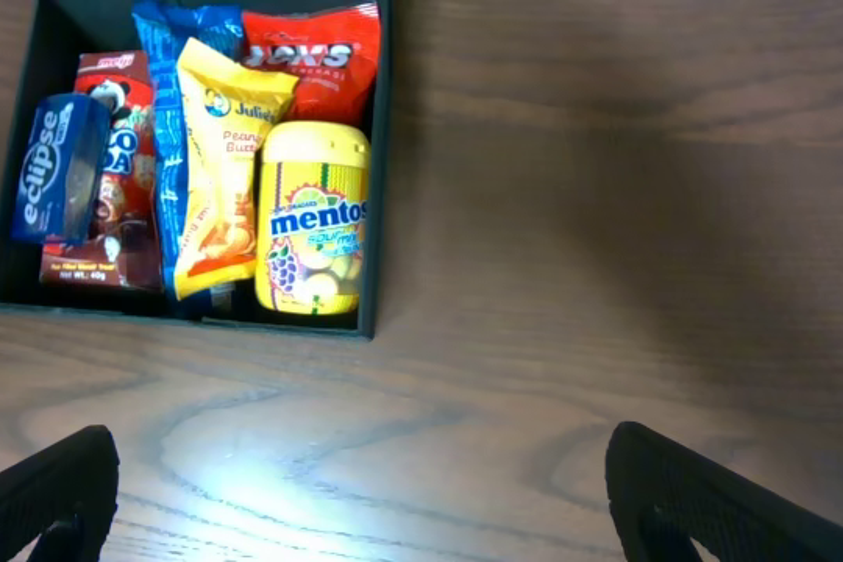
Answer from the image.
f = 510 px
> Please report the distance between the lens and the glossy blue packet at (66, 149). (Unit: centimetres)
25.6 cm
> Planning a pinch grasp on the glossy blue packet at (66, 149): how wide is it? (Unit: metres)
0.039 m
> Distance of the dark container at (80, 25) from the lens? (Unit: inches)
12.0 in
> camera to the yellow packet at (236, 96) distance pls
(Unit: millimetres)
241 mm
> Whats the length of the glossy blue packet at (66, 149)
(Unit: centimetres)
7.9 cm
